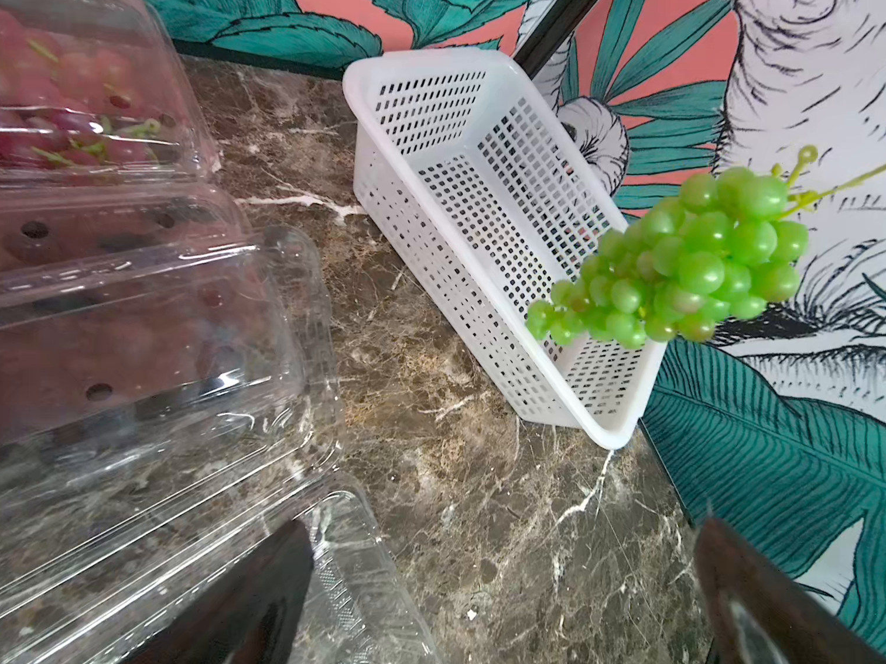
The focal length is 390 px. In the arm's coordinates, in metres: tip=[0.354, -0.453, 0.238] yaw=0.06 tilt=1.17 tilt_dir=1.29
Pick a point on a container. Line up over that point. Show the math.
Container: at (34, 112)
Going straight down, the gripper lands at: (274, 568)
Error right in the image ≈ -0.178 m
Error up in the image ≈ 0.177 m
Image right, in the arm's axes = (cos(yaw), sin(yaw)) = (cos(0.06), sin(0.06)) = (0.998, 0.060)
Image up, in the arm's axes = (-sin(yaw), cos(yaw)) = (-0.060, 0.998)
Move = error right × image right + error up × image up = -0.178 × (0.998, 0.060) + 0.177 × (-0.060, 0.998) = (-0.188, 0.166) m
New position = tip + move = (0.354, -0.453) + (-0.188, 0.166) = (0.166, -0.287) m
Distance to move = √((-0.188)² + 0.166²) = 0.251 m
Lined up to begin with (within 0.02 m)? 0.251 ≥ 0.02, so no
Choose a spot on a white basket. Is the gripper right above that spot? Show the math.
White basket: at (483, 195)
Going straight down, the gripper lands at: (274, 568)
Error right in the image ≈ 0.123 m
Error up in the image ≈ 0.368 m
Image right, in the arm's axes = (cos(yaw), sin(yaw)) = (cos(0.06), sin(0.06)) = (0.998, 0.060)
Image up, in the arm's axes = (-sin(yaw), cos(yaw)) = (-0.060, 0.998)
Move = error right × image right + error up × image up = 0.123 × (0.998, 0.060) + 0.368 × (-0.060, 0.998) = (0.101, 0.375) m
New position = tip + move = (0.354, -0.453) + (0.101, 0.375) = (0.455, -0.078) m
Distance to move = √(0.101² + 0.375²) = 0.388 m
Lined up (within 0.02 m)? 0.388 ≥ 0.02, so no
